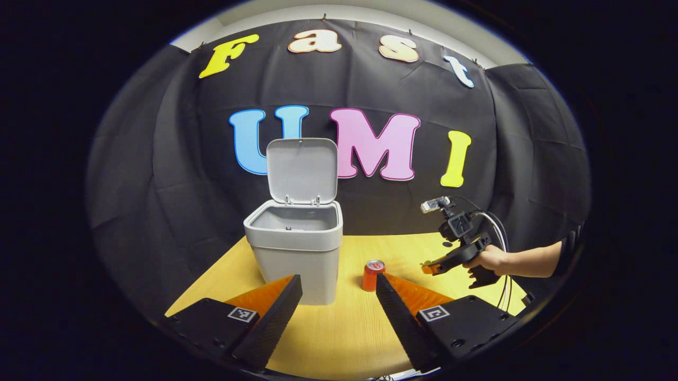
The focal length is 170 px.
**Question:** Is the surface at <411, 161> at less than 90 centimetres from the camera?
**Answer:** yes

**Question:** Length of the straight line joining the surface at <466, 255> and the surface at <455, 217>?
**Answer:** Roughly 11.0 centimetres.

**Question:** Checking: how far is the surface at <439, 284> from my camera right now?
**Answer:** Roughly 44.2 centimetres from the viewpoint.

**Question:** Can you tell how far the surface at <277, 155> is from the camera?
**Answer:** That's 43.2 centimetres.

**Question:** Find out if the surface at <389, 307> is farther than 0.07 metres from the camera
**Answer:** yes

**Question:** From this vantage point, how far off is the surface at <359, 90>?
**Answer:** 53.6 centimetres or so.

